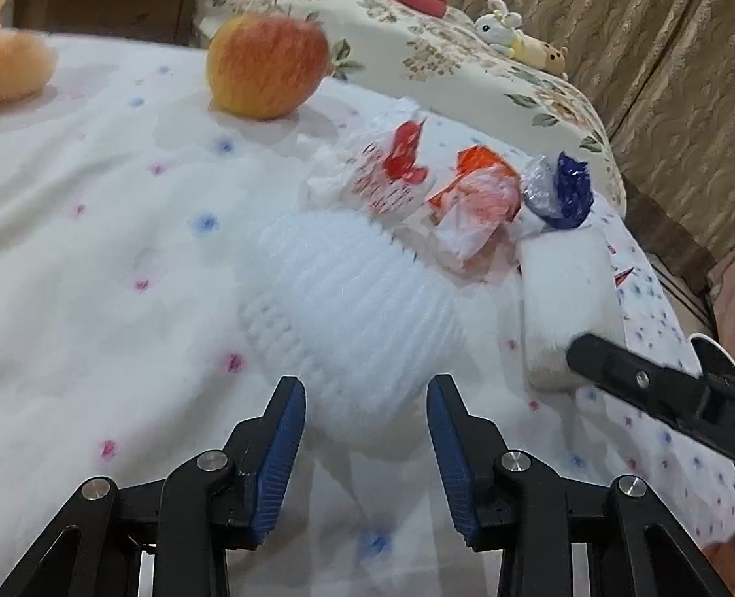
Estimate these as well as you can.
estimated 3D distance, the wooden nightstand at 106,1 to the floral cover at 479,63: 1.033 m
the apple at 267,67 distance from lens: 0.228 m
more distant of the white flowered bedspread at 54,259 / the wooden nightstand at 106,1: the wooden nightstand
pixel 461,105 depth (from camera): 0.876 m
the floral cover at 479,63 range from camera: 0.880 m
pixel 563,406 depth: 0.181 m
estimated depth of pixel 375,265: 0.145 m
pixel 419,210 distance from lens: 0.253 m
